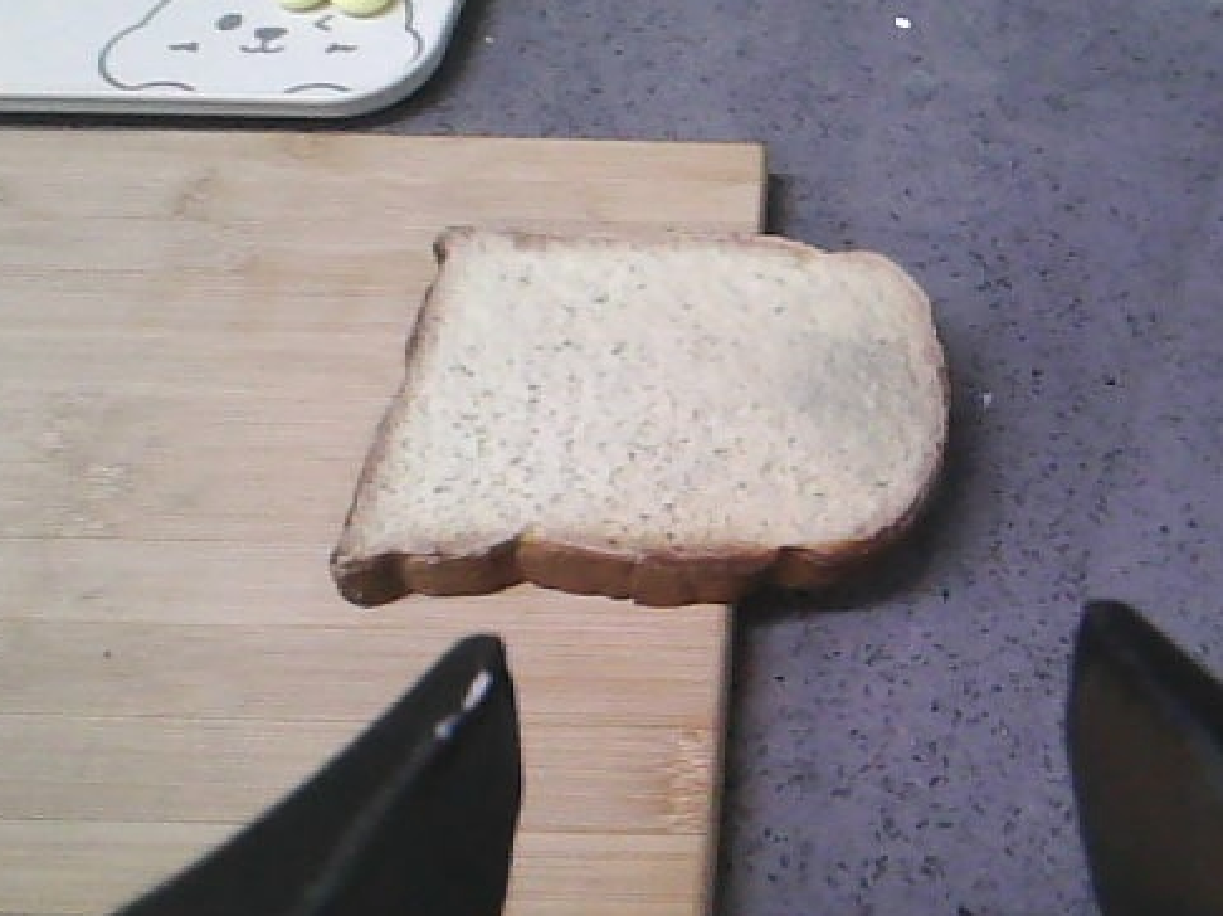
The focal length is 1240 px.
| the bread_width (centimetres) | 13.7 |
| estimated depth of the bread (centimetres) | 30.2 |
